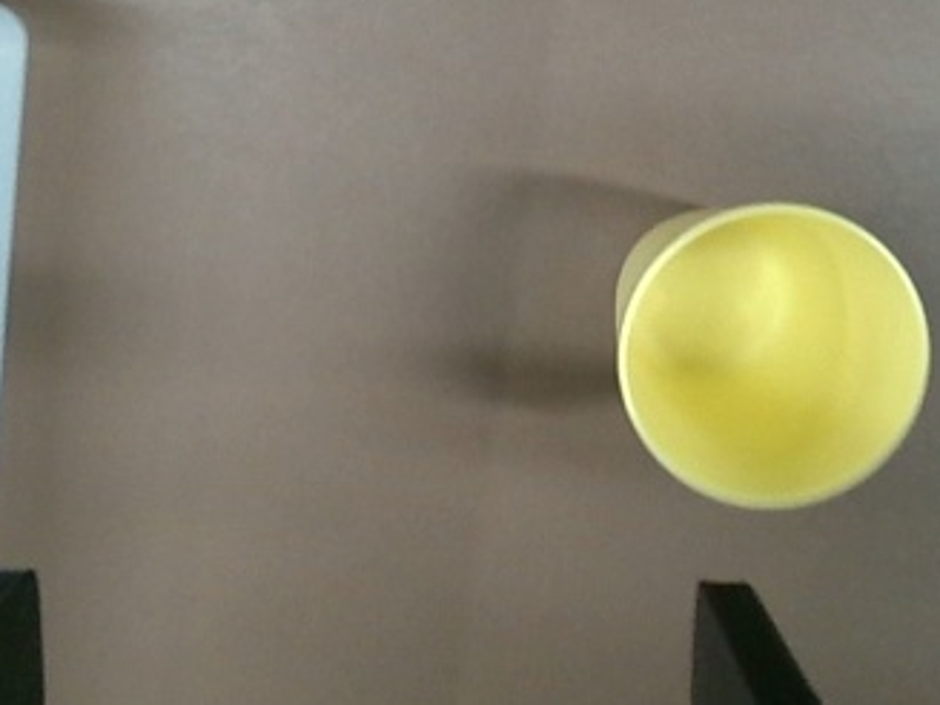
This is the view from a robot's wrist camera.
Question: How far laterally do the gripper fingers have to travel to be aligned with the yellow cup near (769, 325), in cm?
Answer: 11.5 centimeters to the right

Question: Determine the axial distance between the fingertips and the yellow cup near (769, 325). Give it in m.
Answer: 0.192 meters

